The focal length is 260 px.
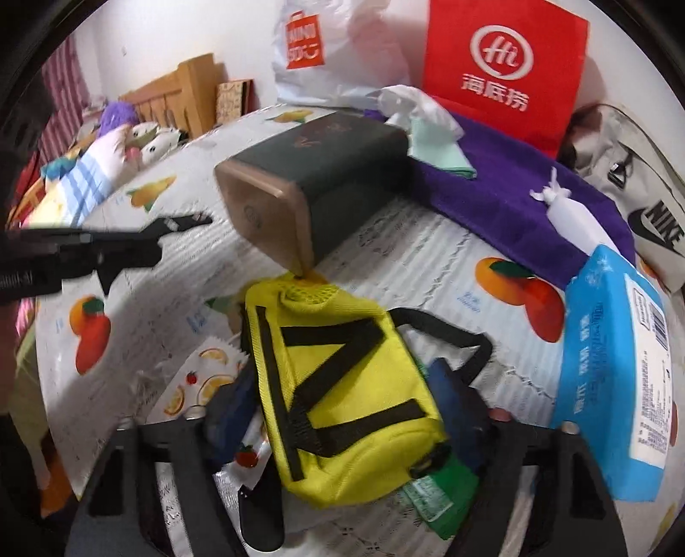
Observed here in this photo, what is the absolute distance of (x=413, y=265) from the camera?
17.2 centimetres

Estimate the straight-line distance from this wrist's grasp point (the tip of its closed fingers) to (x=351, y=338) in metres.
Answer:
0.01

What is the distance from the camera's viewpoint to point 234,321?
0.472 feet

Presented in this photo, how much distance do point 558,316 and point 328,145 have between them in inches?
7.83

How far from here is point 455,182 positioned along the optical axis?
175mm

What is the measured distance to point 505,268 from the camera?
171 mm

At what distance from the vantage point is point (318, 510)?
8.8cm

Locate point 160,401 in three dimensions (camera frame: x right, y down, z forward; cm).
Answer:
(-9.7, 5.7, 10.2)

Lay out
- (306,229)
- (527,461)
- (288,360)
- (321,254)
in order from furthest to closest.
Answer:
(321,254) → (306,229) → (288,360) → (527,461)

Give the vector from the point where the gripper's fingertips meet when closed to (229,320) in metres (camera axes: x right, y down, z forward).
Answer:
(-0.071, -0.019, 0.015)

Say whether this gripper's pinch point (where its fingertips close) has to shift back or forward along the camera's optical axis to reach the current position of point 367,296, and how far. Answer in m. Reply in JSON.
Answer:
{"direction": "forward", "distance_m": 0.028}

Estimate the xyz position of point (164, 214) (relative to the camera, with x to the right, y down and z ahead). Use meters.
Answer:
(-0.180, -0.075, 0.204)

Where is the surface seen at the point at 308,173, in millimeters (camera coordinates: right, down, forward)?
(-21, -60, 125)

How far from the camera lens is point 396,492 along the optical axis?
0.307ft

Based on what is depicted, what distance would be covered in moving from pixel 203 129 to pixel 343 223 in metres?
0.86

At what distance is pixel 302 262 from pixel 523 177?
11.66 inches

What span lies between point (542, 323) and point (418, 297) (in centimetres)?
9.4

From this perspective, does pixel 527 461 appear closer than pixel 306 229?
Yes

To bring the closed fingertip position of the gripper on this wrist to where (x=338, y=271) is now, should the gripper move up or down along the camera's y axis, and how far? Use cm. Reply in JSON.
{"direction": "up", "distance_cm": 4.9}

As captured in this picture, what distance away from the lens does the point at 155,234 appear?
12.1cm

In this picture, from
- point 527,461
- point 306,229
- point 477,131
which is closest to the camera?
point 527,461

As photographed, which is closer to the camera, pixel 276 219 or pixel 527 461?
pixel 527 461

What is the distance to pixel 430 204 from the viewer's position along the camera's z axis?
201 millimetres

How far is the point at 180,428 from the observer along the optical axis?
0.06 metres

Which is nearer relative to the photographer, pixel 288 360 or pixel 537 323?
pixel 288 360

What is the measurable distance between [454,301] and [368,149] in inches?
4.28

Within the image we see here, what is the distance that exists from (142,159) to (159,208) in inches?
37.09
